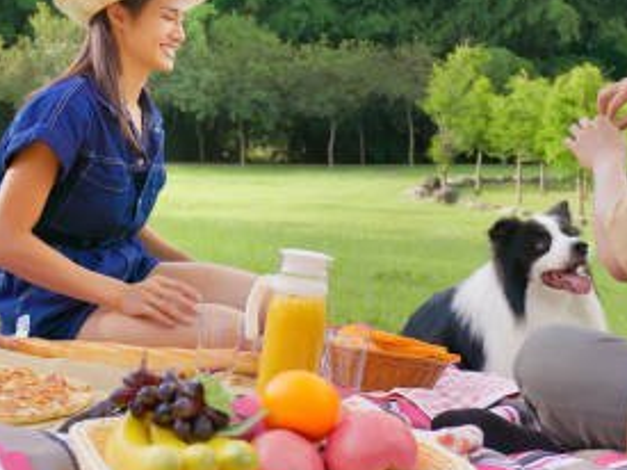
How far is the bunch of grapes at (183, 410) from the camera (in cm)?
147.3
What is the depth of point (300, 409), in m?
1.551
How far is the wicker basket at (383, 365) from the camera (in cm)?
269.7
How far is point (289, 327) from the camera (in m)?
1.850
